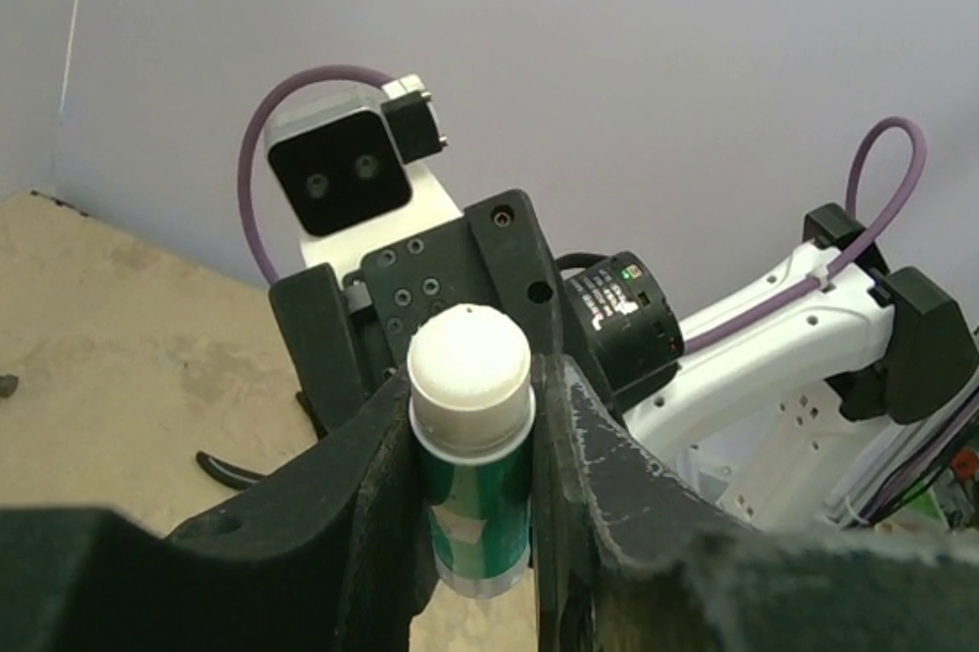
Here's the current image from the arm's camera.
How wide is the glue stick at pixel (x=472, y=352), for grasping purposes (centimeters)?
1.6
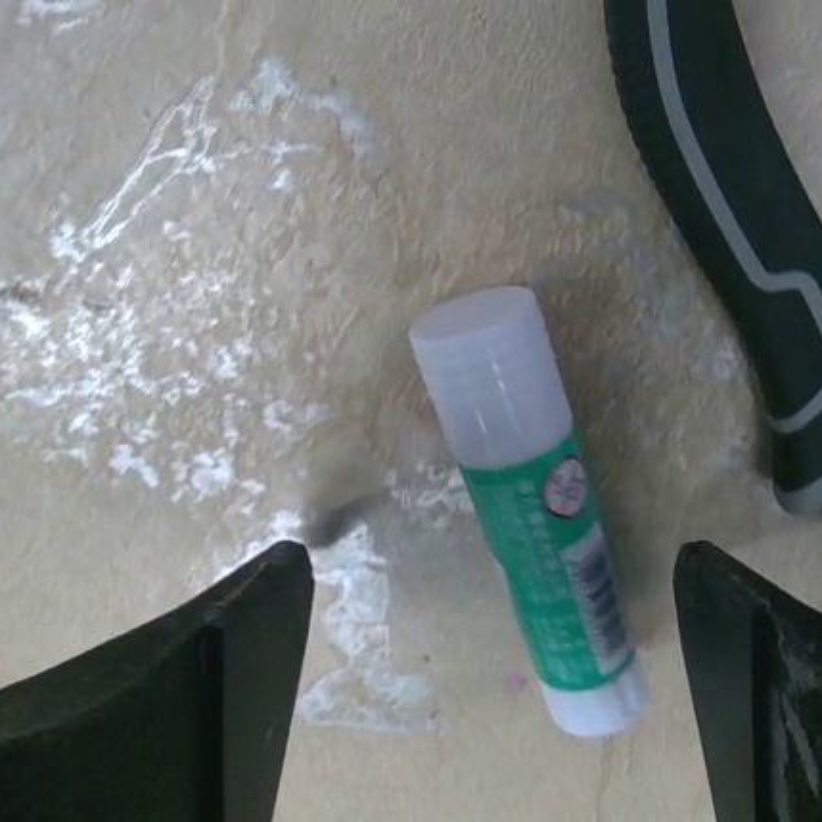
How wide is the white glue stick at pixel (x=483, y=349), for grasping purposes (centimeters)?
1.9
